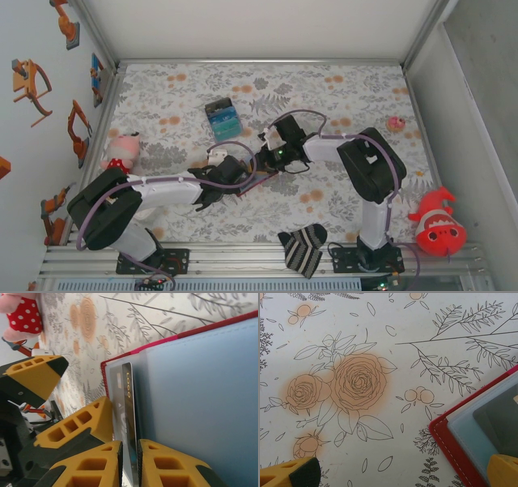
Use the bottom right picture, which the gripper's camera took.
Q1. The red card holder at (454,448) is to the right of the end effector, true? Reply YES or NO.
A1. YES

Q2. From the tips of the fingers, how far forward along the approach axis is the red card holder at (454,448)? (in mm)
A2. 13 mm

